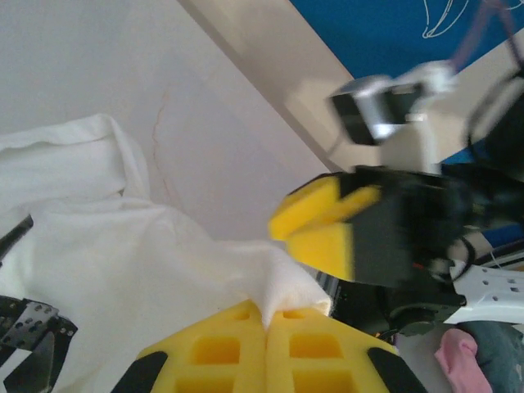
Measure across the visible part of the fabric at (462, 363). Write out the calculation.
True span ≈ 5.5 cm
Opposite edges: (443, 370), (475, 359)
Apparent span = √((475 - 443)² + (370 - 359)²) = 34 px
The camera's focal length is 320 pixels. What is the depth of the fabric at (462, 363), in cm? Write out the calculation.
Distance from the camera = focal length · true span / apparent span = 320 · 5.5 / 34 = 51.8 cm
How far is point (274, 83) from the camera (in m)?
0.642
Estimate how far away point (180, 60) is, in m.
0.484
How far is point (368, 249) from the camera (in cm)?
18.3
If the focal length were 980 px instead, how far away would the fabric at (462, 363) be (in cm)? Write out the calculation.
Distance from the camera = focal length · true span / apparent span = 980 · 5.5 / 34 = 158.5 cm
